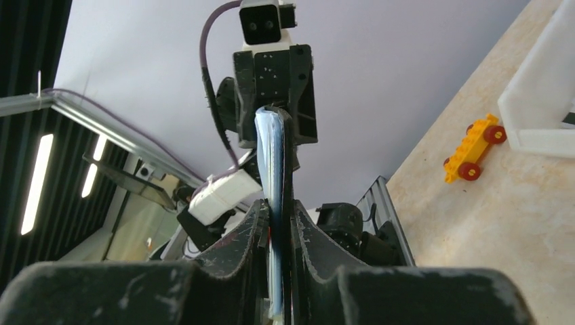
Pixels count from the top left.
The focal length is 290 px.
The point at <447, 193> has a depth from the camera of 48.0 centimeters.
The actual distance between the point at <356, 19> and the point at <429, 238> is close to 49.1 centimeters.
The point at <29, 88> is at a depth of 209.0 centimeters.
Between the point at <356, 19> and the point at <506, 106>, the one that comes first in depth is the point at <506, 106>.
